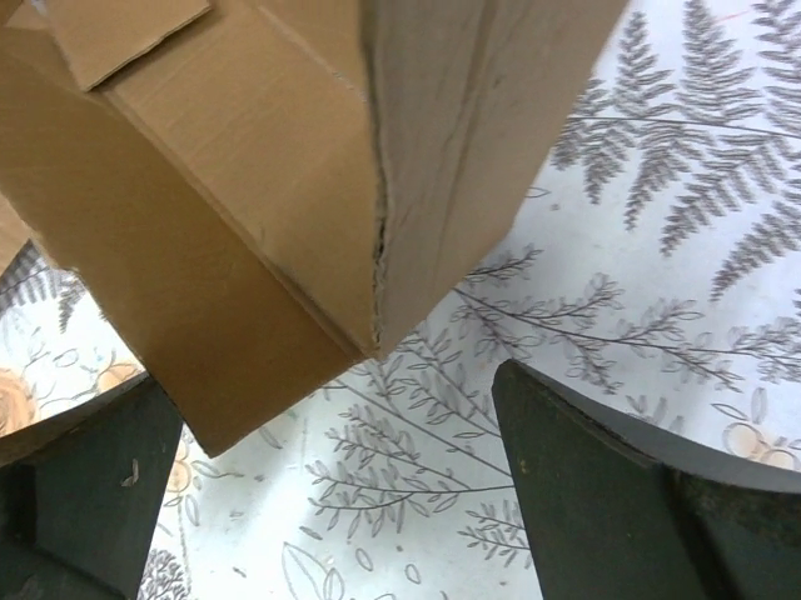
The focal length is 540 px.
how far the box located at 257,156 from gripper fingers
Roughly 8.2 cm
